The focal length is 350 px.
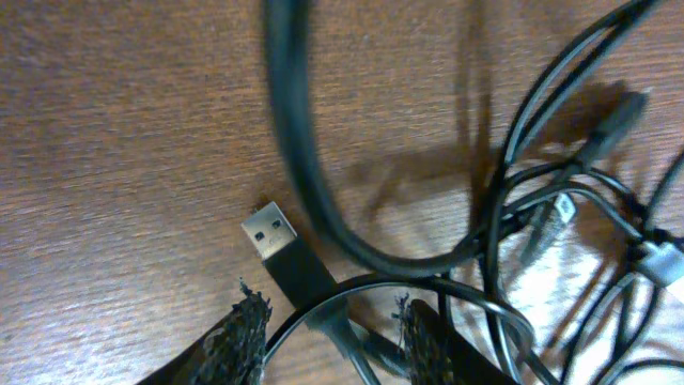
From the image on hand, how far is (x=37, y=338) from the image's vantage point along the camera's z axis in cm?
11.1

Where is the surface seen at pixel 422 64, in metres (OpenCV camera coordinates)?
(0.027, -0.043, 0.116)

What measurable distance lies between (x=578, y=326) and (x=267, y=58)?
157mm

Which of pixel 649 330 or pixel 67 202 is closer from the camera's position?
pixel 67 202

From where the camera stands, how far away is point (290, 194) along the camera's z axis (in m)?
0.116

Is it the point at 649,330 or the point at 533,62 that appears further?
the point at 649,330

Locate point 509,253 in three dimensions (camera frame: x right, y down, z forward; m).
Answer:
(0.063, 0.023, 0.130)

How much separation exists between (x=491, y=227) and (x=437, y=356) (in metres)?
0.057

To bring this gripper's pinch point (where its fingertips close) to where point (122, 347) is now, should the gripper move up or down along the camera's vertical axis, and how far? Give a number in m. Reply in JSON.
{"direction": "down", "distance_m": 0.018}

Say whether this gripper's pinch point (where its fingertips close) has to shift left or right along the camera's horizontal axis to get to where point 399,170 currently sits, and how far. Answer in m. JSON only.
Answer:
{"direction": "right", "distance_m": 0.020}

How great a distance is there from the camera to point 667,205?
0.137m

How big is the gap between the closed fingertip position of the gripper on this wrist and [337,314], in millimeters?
18

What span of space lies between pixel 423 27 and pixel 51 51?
0.372 feet

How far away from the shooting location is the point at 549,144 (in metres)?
0.126

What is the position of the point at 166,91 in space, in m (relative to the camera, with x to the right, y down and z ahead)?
(-0.054, -0.031, 0.106)

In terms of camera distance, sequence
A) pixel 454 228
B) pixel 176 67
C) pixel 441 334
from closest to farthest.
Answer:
pixel 441 334, pixel 176 67, pixel 454 228

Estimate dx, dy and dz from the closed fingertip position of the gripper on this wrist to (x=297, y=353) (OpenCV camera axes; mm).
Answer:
(-15, 24, 29)

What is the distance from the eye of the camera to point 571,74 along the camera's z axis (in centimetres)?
12.1

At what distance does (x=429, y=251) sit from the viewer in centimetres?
12.6

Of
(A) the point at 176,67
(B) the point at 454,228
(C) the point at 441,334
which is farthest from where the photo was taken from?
(B) the point at 454,228

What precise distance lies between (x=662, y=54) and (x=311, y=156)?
0.442 ft

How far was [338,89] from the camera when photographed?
11.3cm

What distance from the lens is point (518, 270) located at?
132mm

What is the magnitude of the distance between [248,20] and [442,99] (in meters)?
0.068

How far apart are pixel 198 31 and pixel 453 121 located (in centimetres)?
8.7

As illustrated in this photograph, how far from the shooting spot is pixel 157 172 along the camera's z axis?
4.29 inches

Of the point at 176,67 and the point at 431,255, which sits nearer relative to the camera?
the point at 176,67
